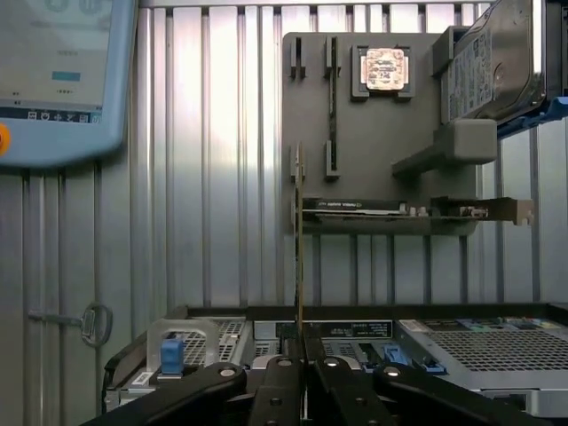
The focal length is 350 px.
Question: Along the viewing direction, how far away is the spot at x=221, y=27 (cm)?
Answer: 38.2 centimetres

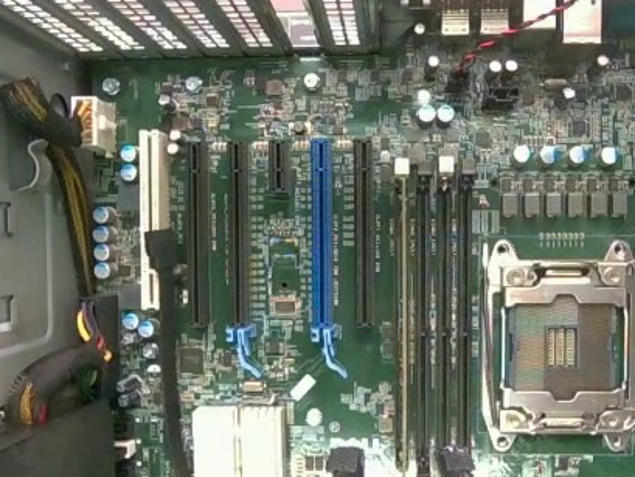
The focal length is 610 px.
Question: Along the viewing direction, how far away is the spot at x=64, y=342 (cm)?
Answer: 30.1 centimetres

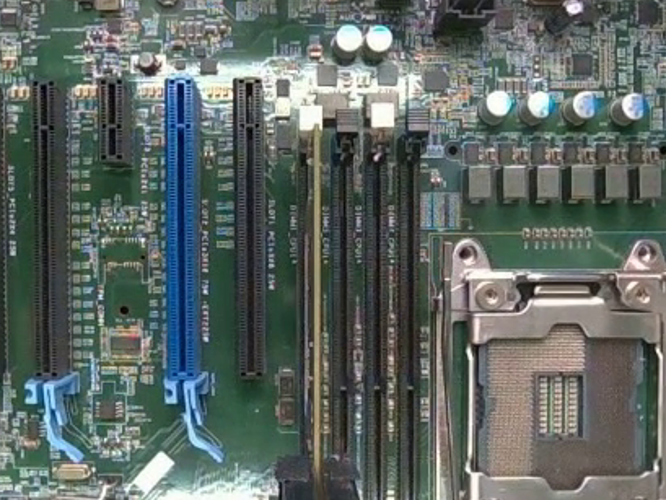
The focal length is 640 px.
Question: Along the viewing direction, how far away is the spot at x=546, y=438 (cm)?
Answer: 20.3 centimetres

